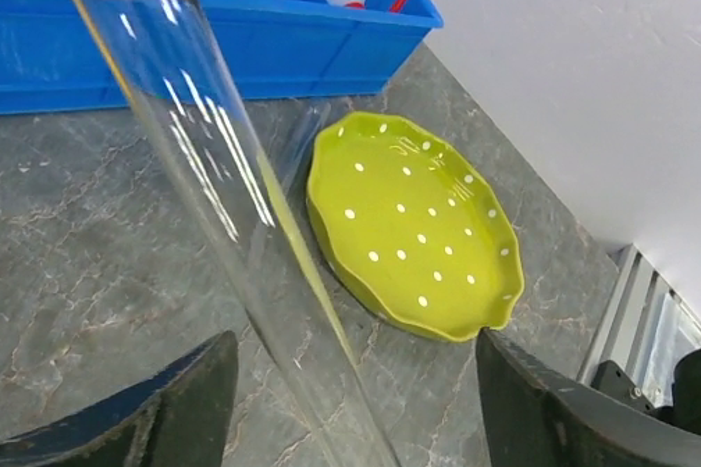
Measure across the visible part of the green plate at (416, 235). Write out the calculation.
Real size ≈ 19.1 cm
Edge pixels: (318, 136), (505, 322)
Apparent size = √((505 - 318)² + (322 - 136)²) = 264 px
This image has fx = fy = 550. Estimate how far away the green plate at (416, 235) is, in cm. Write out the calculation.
Distance = focal length × real size / apparent size = 550 × 19.1 / 264 = 39.8 cm
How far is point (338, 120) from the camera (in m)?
0.437
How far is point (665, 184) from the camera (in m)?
0.578
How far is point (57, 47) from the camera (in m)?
0.265
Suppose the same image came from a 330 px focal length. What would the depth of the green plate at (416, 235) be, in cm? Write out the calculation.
Distance = focal length × real size / apparent size = 330 × 19.1 / 264 = 23.9 cm
